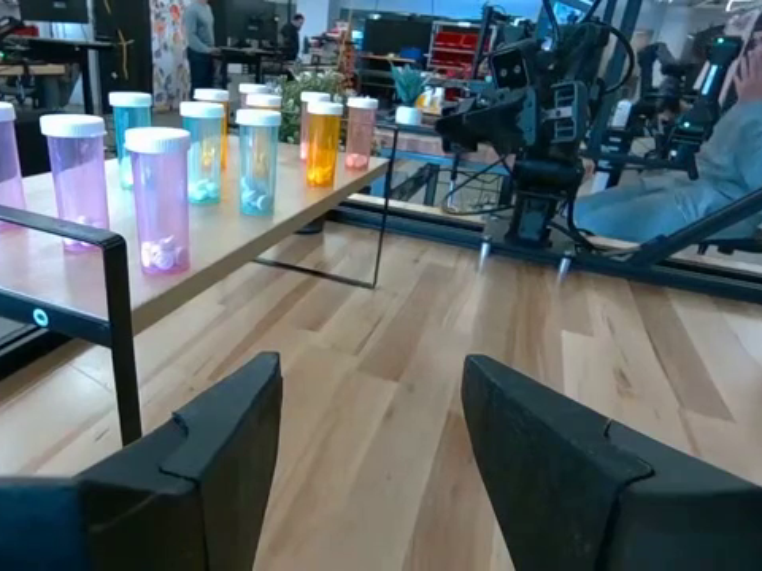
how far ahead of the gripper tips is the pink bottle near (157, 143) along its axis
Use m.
0.119 m

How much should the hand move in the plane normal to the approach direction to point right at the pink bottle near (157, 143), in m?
0.082 m to the left and 0.040 m up

